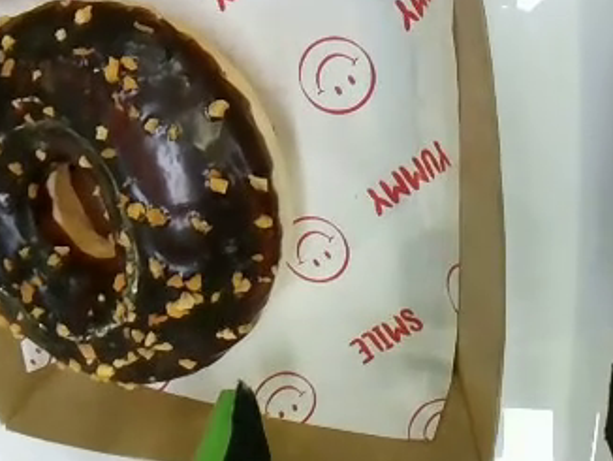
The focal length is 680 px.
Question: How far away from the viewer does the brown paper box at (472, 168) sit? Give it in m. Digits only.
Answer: 0.144

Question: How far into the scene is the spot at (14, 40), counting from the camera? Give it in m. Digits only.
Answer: 0.138

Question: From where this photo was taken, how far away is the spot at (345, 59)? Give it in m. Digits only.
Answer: 0.145

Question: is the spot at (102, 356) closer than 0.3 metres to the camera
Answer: yes

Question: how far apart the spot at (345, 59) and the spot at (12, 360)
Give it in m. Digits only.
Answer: 0.132

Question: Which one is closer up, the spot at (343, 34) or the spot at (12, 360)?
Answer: spot at (343, 34)

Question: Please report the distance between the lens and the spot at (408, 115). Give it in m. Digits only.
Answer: 0.148

